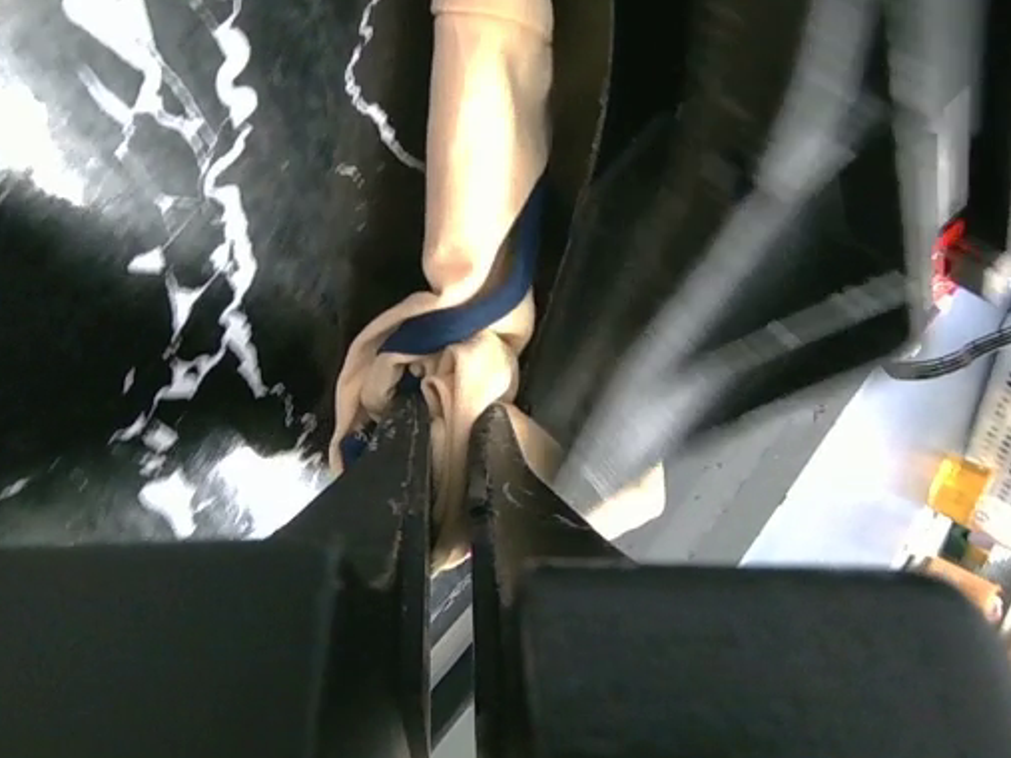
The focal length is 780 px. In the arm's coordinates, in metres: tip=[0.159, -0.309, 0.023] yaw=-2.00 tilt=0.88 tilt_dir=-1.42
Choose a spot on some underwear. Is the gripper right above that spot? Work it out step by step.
Underwear: pixel (489, 170)
Going straight down, the gripper lands at: (405, 388)
Error right in the picture ≈ 0.005 m
Error up in the picture ≈ 0.047 m
Picture right, in the arm's axes = (cos(yaw), sin(yaw)) = (cos(-2.00), sin(-2.00)) = (-0.416, -0.909)
Picture up, in the arm's axes = (-sin(yaw), cos(yaw)) = (0.909, -0.416)
Move = error right × picture right + error up × picture up = 0.005 × (-0.416, -0.909) + 0.047 × (0.909, -0.416) = (0.041, -0.024) m
Target = tip + move = (0.159, -0.309) + (0.041, -0.024) = (0.200, -0.333) m
Length of the move = √(0.041² + (-0.024)²) = 0.048 m
Lined up (within 0.02 m)? 0.048 ≥ 0.02, so no
